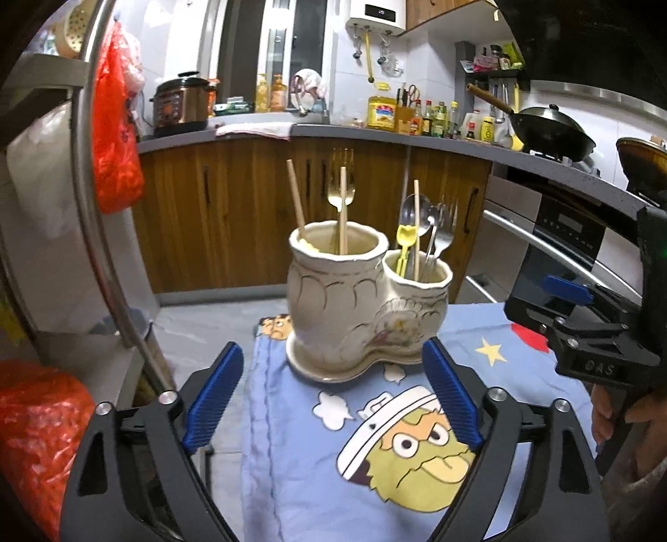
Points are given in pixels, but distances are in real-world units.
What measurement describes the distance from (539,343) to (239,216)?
104.7 centimetres

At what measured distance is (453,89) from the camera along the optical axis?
1134mm

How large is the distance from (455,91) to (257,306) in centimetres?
169.0

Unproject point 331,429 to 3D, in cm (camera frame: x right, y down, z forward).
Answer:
(-0.2, 14.8, 21.5)

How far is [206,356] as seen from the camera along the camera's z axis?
2.901ft

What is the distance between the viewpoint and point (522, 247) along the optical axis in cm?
53.3

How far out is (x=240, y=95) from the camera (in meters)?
1.22

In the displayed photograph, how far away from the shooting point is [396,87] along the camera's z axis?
1.22 metres

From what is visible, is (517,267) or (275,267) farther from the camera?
(275,267)

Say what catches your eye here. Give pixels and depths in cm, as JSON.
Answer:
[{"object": "cream ceramic double-pot holder", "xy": [333, 300], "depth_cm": 20.4}, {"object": "blue cartoon-print cloth", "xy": [291, 437], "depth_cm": 20.3}]

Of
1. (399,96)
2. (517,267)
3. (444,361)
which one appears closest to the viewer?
(444,361)

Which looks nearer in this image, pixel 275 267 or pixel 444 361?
pixel 444 361

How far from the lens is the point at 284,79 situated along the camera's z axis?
125.9cm

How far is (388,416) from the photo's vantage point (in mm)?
230

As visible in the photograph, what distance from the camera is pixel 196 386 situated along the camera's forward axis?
7.5cm

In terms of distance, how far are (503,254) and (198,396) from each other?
0.75m

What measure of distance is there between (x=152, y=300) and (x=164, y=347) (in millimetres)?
277

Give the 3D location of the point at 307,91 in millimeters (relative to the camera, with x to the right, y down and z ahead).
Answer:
(-137, -941, 1069)
